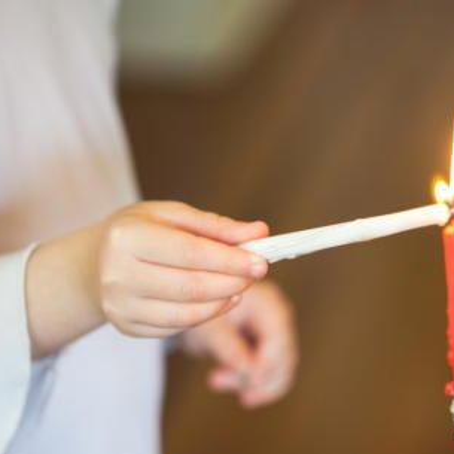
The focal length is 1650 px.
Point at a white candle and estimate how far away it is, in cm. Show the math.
Pixel: (346, 232)
Opposite edges: (240, 247), (448, 212)
Size in the image = √((448 - 240)² + (247 - 212)²) = 211 px
Real size ≈ 8.5 cm
Depth = focal length · real size / size in the image = 1650 · 8.5 / 211 = 66.5 cm
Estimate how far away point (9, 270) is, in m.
0.76
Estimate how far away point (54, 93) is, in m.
0.89
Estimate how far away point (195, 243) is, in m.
0.69
